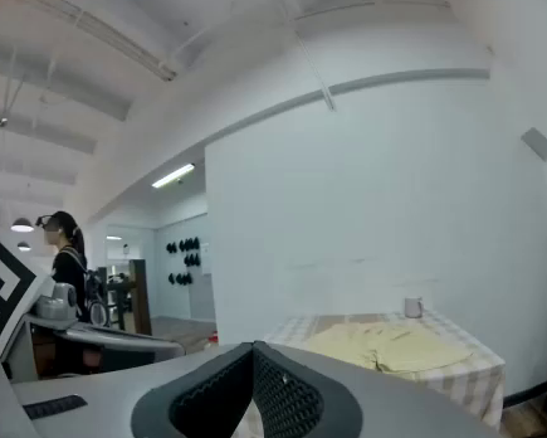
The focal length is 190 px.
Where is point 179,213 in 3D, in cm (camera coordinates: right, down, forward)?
(-216.2, -17.8, 408.2)

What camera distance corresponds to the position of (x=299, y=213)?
44.54 inches

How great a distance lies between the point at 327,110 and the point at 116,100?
124.89 inches

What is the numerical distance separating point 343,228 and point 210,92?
1.688 m

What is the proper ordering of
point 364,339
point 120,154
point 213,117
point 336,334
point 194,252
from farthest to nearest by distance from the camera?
point 194,252 > point 120,154 > point 213,117 > point 336,334 > point 364,339

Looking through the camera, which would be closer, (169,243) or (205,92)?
(205,92)

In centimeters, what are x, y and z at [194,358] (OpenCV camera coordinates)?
(-4.0, 7.0, 7.5)

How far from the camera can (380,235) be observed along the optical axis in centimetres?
93.8

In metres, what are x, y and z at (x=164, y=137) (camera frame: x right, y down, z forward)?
(-1.127, -0.899, 1.788)

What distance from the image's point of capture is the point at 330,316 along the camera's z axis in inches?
36.46

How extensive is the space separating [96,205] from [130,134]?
1.337m

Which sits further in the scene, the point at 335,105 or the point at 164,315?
the point at 164,315

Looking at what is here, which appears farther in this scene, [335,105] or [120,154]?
[120,154]

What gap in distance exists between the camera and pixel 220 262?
128.5cm

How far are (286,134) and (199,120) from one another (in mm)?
875

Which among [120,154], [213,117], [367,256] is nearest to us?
[367,256]

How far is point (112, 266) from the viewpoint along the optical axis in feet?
11.181

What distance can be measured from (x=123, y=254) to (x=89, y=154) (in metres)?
2.408

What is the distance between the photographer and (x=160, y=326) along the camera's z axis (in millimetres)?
3256

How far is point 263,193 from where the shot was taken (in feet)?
4.106

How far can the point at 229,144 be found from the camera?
1456 mm

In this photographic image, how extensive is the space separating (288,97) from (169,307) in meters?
4.996

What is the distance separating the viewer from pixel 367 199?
997mm
